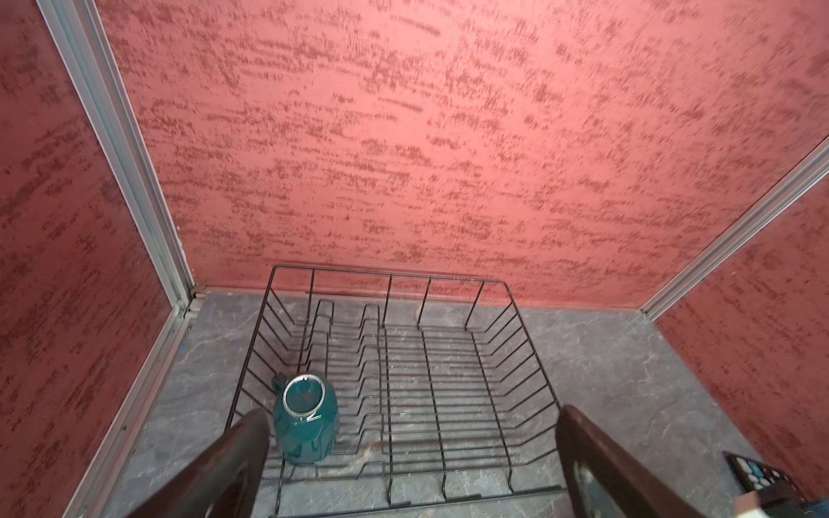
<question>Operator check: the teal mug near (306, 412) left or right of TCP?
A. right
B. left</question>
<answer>B</answer>
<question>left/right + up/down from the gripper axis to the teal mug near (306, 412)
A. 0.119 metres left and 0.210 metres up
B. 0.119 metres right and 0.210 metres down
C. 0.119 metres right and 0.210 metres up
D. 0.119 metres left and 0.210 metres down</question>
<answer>D</answer>
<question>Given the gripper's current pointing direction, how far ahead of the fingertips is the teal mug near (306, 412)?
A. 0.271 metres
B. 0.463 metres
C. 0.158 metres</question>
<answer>C</answer>
